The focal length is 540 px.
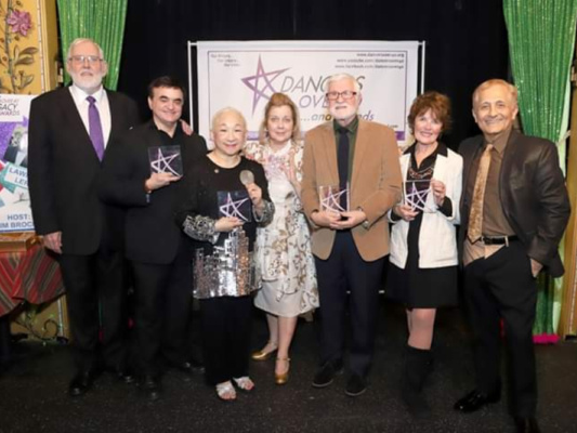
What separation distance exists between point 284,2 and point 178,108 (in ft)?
5.78

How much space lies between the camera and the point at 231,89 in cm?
396

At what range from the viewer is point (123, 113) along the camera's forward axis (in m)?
2.86

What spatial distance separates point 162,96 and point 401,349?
2164 mm

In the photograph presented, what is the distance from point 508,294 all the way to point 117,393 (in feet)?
6.68

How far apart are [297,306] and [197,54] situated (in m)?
2.08

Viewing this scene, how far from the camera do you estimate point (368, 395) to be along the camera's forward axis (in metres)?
2.84

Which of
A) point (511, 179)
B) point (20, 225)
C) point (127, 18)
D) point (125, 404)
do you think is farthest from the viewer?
point (127, 18)

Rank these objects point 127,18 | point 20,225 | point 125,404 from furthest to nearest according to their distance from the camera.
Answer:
point 127,18 → point 20,225 → point 125,404

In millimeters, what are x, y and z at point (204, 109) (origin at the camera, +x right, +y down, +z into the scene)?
(-631, -797, 3994)

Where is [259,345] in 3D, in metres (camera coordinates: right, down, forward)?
(-0.19, 0.85, 3.53)

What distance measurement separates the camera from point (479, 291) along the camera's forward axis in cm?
253

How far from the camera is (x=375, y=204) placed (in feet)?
8.47

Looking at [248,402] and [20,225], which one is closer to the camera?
[248,402]

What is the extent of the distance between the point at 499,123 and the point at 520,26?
4.36 ft

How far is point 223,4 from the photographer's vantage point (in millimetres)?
3947

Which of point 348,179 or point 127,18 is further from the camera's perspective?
point 127,18

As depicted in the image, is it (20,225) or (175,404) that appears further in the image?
(20,225)

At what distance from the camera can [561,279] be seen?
3.55 metres

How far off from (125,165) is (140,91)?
5.18 feet

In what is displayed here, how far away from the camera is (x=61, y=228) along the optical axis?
278 cm

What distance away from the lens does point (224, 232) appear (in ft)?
8.33

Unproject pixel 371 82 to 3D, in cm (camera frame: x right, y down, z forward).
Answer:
(62, -99, 398)
